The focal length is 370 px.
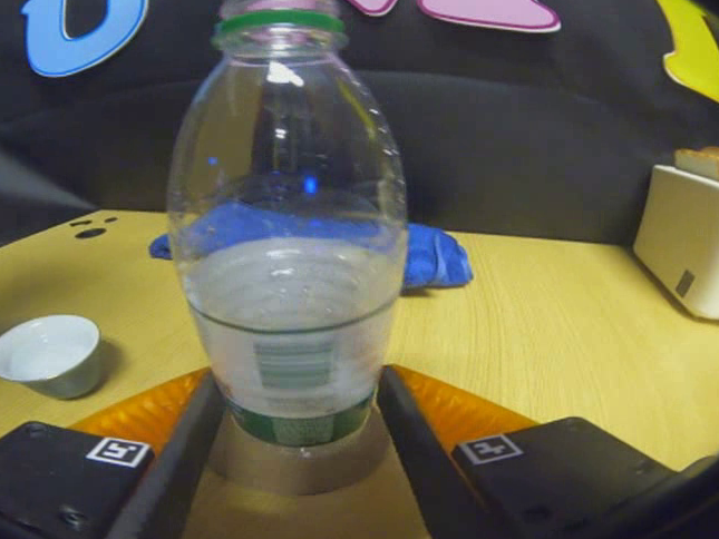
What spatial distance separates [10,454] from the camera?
4.5 centimetres

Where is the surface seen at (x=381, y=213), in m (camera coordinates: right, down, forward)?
(0.006, -0.017, 0.097)

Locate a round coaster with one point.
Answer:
[298,466]

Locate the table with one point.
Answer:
(588,337)

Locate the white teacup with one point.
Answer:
(45,353)

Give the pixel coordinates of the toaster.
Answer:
(710,239)

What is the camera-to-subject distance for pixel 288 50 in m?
0.081

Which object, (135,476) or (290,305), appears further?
(290,305)

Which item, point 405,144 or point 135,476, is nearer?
point 135,476

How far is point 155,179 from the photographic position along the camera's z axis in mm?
547

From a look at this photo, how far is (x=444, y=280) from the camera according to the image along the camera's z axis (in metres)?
0.330

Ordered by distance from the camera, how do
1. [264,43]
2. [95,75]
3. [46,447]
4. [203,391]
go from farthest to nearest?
[95,75] → [203,391] → [264,43] → [46,447]

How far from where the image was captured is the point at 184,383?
0.404 ft

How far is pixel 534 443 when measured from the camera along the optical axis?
81mm

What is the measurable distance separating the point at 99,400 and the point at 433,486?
0.656 feet

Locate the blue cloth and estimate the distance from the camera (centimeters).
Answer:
[437,257], 33.3 centimeters

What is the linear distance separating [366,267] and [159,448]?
0.081 m

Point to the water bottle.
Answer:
(287, 226)

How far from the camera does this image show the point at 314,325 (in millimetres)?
95

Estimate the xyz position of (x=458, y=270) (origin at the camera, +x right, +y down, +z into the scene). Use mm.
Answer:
(94, 0, 337)

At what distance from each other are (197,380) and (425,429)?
3.45 inches

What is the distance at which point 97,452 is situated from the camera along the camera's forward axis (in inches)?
2.43

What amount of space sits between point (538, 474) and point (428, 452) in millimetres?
34
